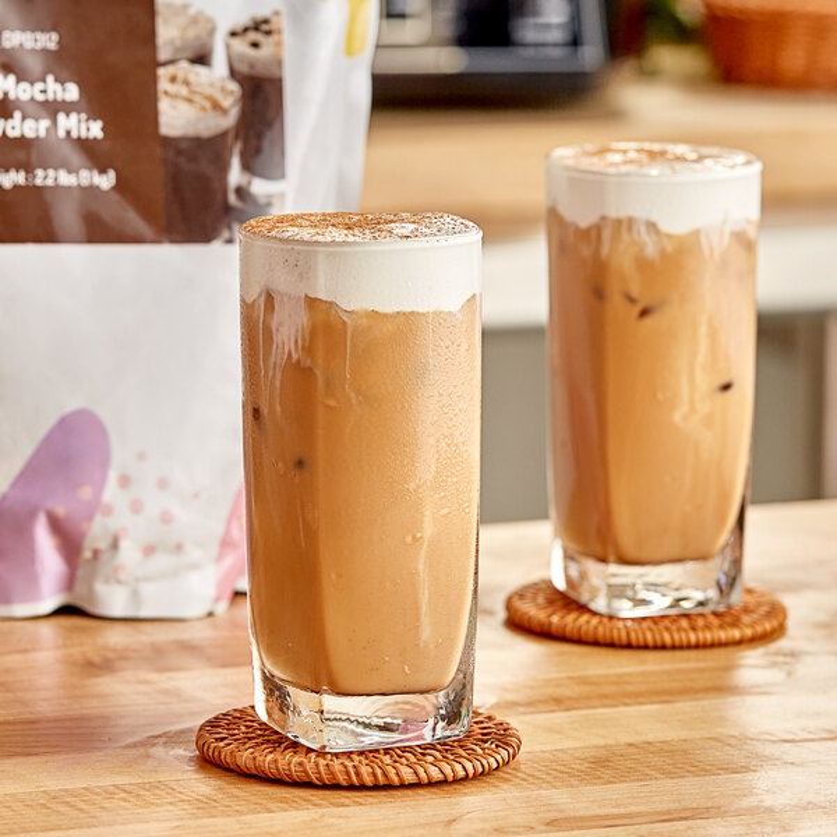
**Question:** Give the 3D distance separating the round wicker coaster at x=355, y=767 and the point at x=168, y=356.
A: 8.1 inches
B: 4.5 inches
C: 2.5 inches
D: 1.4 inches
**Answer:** A: 8.1 inches

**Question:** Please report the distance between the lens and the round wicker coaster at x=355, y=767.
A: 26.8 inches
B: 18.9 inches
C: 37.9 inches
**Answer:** A: 26.8 inches

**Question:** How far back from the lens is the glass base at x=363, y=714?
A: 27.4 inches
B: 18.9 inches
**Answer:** A: 27.4 inches

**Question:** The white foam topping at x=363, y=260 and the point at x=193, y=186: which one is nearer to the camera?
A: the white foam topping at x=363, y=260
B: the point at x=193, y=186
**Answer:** A: the white foam topping at x=363, y=260

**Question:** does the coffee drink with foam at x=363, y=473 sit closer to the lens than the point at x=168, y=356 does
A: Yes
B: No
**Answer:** A: Yes

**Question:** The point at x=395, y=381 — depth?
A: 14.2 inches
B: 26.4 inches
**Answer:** B: 26.4 inches

